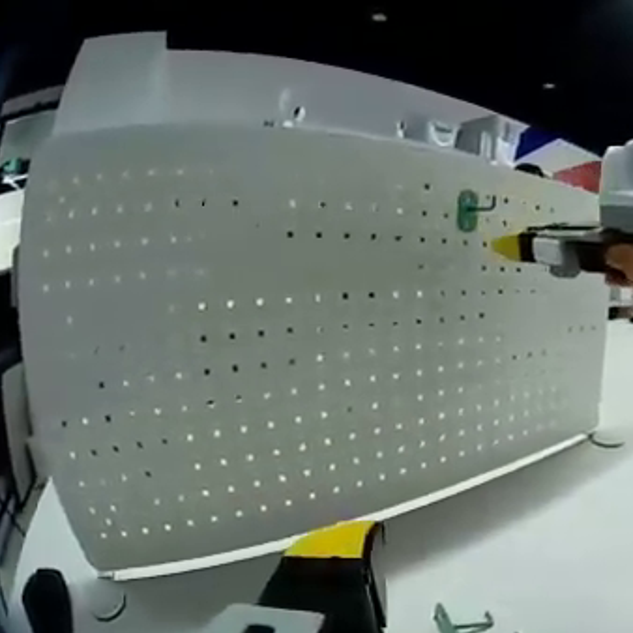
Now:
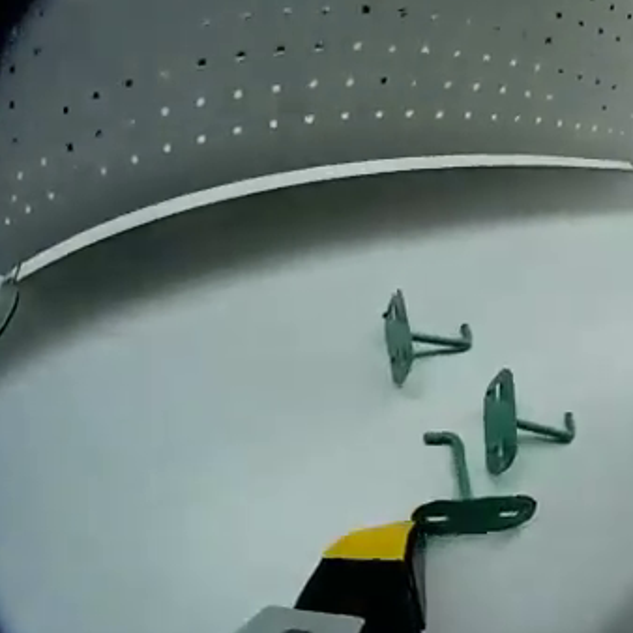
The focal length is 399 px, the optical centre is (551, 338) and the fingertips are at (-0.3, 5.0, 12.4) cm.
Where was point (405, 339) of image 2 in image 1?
[450, 629]
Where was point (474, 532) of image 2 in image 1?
out of view
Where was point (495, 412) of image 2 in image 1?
out of view
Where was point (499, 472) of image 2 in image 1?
out of view
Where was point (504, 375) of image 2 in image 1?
out of view
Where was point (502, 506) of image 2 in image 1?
out of view
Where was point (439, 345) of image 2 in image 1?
[473, 628]
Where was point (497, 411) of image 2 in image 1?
out of view
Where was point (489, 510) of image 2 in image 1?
out of view
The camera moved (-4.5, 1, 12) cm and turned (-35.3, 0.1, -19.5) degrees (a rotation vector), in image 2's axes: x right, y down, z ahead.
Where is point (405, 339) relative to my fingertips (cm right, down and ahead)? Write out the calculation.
Same point in image 1: (450, 629)
Lens distortion: too large to triangulate
Depth ≈ 15.9 cm
Right of the camera ≈ -6.1 cm
Down from the camera ≈ 0.1 cm
Offset = (right, down, depth) - fingertips = (-6.1, 0.1, 15.9) - (-0.3, 5.0, 12.4) = (-5.8, -4.9, 3.5) cm
Between the fingers? no
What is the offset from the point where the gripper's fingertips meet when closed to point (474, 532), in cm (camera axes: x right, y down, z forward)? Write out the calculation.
Same point in image 1: out of view, so can't triangulate
Depth ≈ 13.3 cm
Right of the camera ≈ -2.8 cm
Down from the camera ≈ 7.2 cm
Offset = (right, down, depth) - fingertips = (-2.8, 7.2, 13.3) - (-0.3, 5.0, 12.4) = (-2.5, 2.2, 0.9) cm
Between the fingers? no
